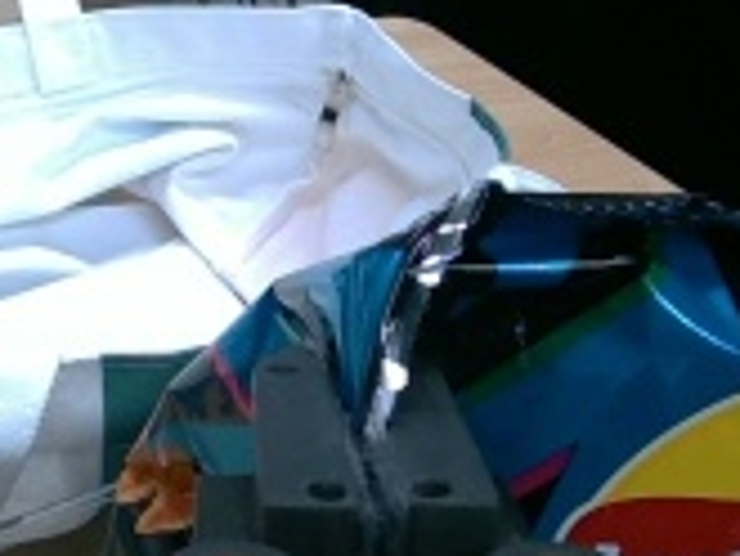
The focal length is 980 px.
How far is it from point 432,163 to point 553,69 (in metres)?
1.261

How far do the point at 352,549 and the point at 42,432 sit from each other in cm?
14.3

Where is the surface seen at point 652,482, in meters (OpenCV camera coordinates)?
(0.033, 0.025, 0.120)

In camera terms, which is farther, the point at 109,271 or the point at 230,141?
the point at 230,141

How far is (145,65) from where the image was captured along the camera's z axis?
406 mm

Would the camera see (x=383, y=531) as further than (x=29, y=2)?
No

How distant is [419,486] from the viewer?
0.276 feet

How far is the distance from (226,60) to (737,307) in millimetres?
325

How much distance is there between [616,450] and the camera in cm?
11.9

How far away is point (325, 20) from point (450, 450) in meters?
0.328

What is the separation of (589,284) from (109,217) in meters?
0.325

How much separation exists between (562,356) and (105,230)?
12.56 inches

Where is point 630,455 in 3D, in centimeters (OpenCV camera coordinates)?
(3.0, 2.1, 11.9)

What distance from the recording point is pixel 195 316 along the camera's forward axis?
37.5 centimetres

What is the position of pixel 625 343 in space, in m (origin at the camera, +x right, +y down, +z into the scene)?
(0.029, 0.008, 0.115)

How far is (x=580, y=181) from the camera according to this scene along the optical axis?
588mm

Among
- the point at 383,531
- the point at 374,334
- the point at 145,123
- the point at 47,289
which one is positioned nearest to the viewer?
the point at 383,531

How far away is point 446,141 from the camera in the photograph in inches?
14.85

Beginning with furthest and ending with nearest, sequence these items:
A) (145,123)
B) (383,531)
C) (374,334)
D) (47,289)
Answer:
(145,123) → (47,289) → (374,334) → (383,531)

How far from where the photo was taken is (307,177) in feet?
1.409

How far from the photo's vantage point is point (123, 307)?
0.370 metres

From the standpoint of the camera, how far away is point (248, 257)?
404 millimetres

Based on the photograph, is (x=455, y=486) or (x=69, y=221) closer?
(x=455, y=486)
